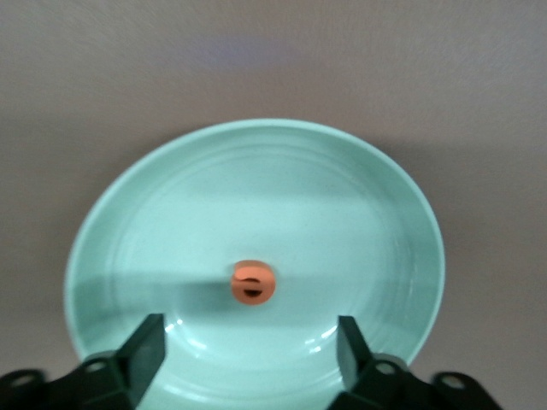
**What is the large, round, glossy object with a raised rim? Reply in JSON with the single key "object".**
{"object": "plate"}

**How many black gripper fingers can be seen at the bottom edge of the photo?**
Two black gripper fingers can be seen.

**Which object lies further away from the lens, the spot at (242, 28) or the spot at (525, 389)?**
The spot at (525, 389).

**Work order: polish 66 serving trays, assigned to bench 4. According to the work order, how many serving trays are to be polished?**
The work order calls for 66 serving trays to be polished.

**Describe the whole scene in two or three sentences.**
A shiny, pale turquoise dish sits on a plain greyish-brown surface, with a small orange object near its middle. Two black gripper fingers reach in from the bottom of the view, and light glints off the dish between them.

